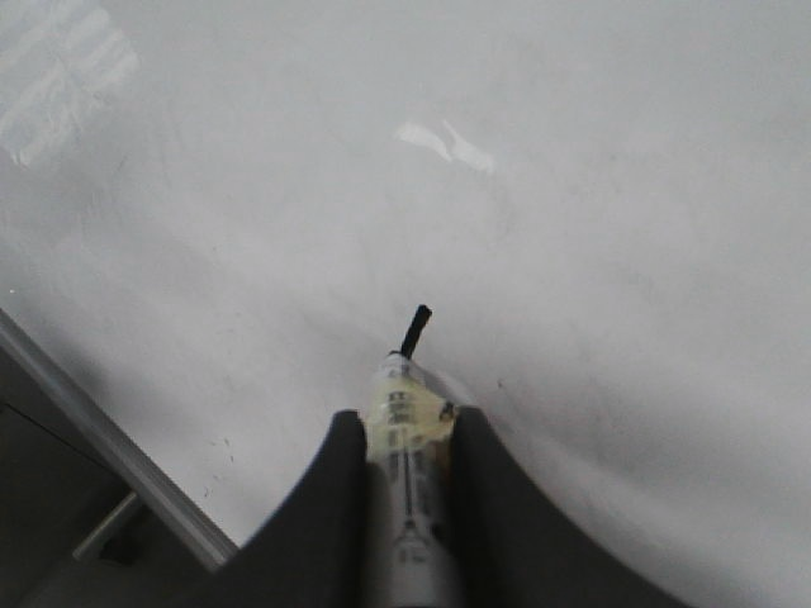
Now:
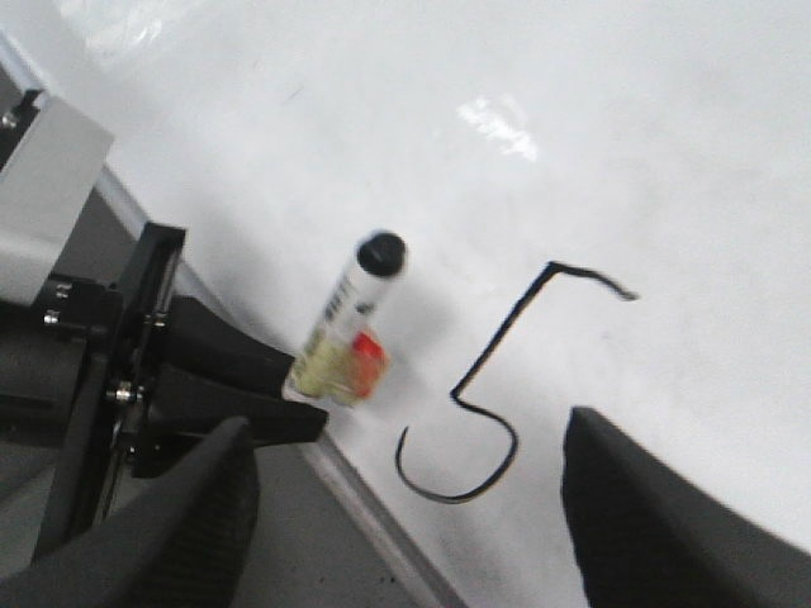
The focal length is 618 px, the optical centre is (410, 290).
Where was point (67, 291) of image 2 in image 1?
moved
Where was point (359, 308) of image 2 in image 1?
moved
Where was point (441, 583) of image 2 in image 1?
out of view
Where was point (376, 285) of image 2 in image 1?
moved
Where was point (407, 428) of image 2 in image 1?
hidden
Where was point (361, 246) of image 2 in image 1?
moved
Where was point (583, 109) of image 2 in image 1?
[419, 115]
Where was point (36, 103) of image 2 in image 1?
moved
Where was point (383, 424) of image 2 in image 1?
hidden
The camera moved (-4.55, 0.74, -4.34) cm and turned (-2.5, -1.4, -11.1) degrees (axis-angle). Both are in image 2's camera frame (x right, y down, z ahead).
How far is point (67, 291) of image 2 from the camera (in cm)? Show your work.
In image 1: it moved, so can't triangulate
Estimated depth ≈ 21.1 cm
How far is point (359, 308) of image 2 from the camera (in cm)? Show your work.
In image 1: it moved, so can't triangulate
Estimated depth ≈ 20.5 cm
